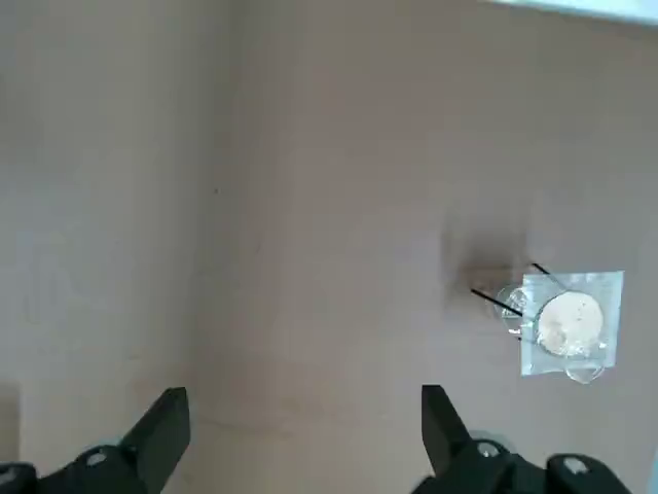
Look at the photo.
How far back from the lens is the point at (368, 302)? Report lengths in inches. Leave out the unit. 23.2
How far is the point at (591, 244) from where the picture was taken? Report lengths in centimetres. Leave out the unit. 60.3
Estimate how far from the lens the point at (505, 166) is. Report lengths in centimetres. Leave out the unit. 57.7
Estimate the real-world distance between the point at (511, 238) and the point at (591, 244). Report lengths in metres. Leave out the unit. 0.129
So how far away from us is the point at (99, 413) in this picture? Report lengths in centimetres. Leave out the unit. 58.3
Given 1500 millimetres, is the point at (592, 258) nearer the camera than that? Yep.
